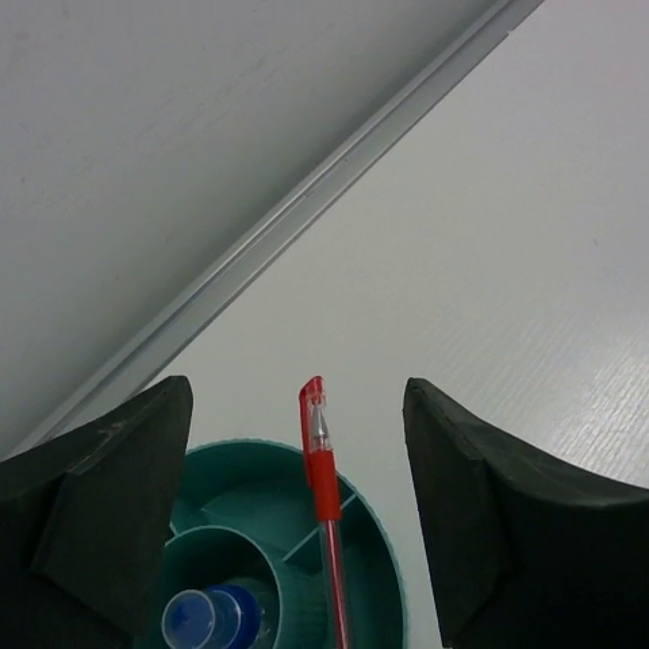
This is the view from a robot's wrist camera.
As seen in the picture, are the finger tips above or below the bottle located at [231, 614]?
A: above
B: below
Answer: A
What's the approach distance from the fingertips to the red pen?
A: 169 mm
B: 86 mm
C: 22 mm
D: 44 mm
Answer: C
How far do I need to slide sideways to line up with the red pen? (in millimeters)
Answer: right 8 mm
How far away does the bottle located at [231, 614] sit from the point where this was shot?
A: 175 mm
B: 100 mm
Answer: A
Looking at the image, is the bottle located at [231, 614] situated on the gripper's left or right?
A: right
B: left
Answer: B
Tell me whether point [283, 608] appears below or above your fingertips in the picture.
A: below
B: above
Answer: A
